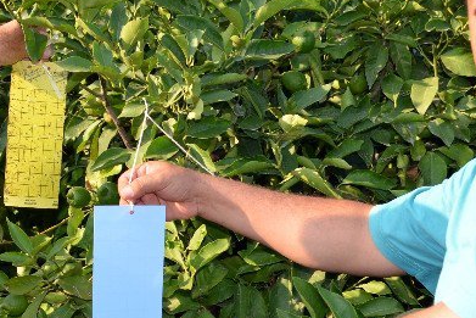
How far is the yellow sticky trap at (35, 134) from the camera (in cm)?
219.7
